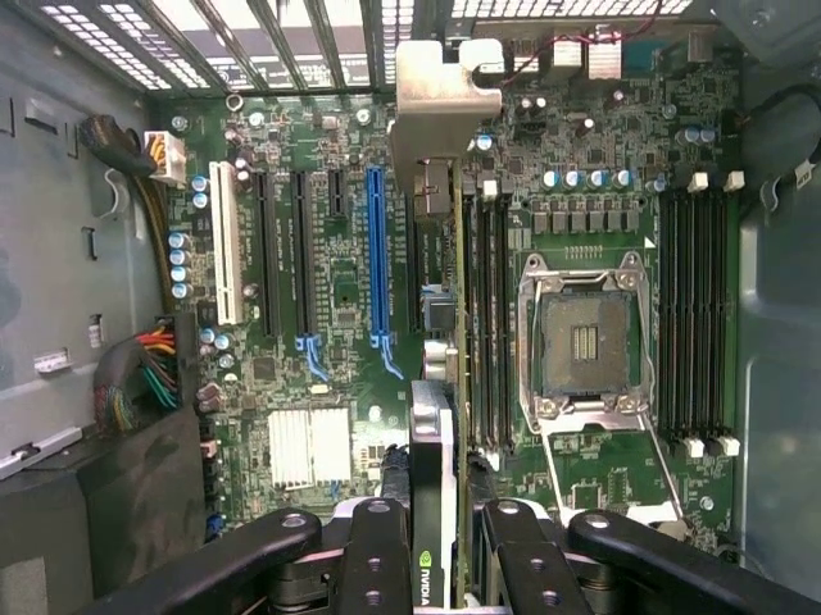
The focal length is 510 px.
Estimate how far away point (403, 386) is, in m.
0.287
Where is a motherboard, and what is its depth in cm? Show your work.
Location: (314, 281)
Edge pixels: (200, 340), (733, 298)
Apparent span = sqrt((733 - 200)^2 + (340 - 298)^2) = 535 px
Physical span ≈ 30.2 cm
Depth = focal length * physical span / apparent span = 510 * 30.2 / 535 = 28.8 cm
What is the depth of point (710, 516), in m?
0.299
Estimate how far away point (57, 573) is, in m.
0.163
